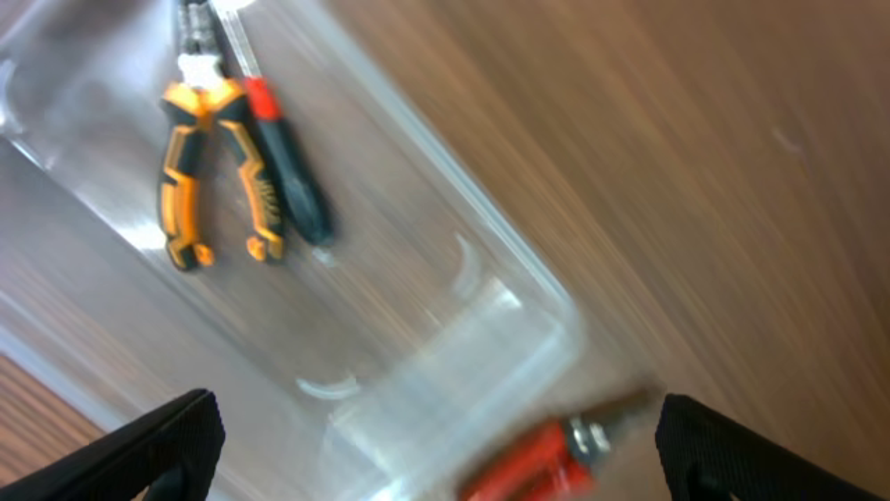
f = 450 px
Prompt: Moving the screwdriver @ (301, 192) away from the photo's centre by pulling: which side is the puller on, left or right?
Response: left

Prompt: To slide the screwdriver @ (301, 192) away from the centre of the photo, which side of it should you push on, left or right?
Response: right

